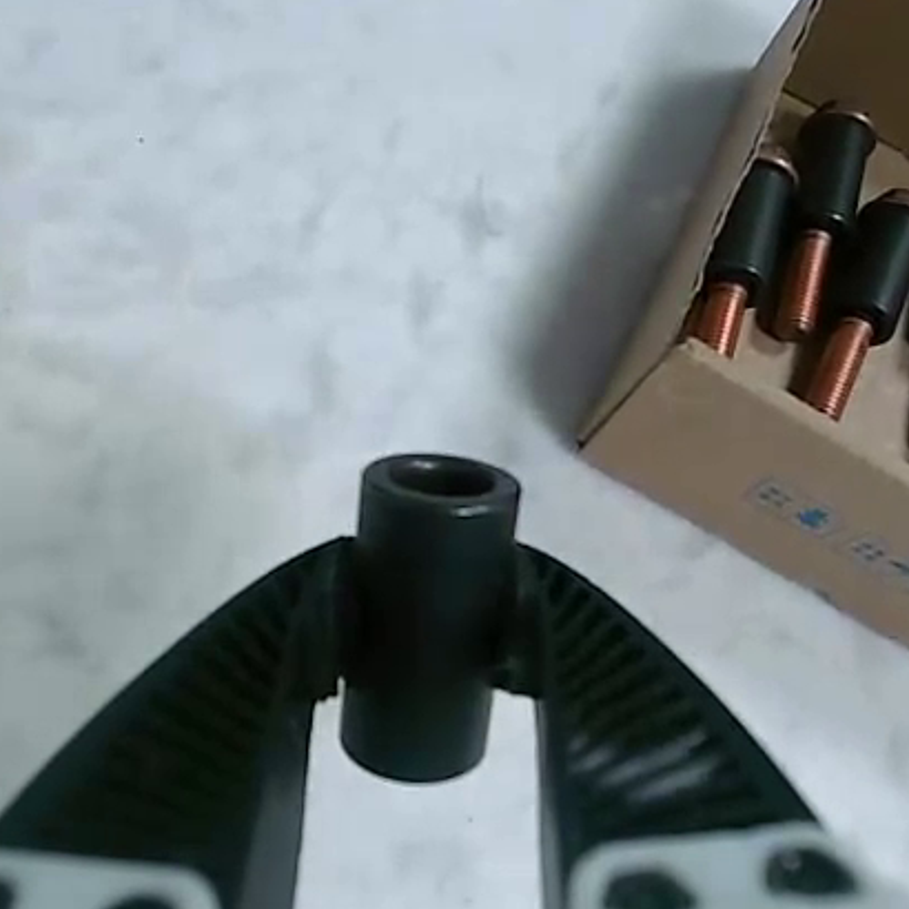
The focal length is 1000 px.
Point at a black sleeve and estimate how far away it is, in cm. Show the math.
Position in the image: (426, 610)
Edges: (354, 615), (514, 624)
Apparent span = √((514 − 354)² + (624 − 615)²) = 160 px
Actual span ≈ 2.0 cm
Depth = focal length × actual span ÷ apparent span = 1000 × 2.0 ÷ 160 = 12.5 cm
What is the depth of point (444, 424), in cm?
23.0
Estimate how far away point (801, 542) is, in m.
0.21
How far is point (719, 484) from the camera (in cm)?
20.9
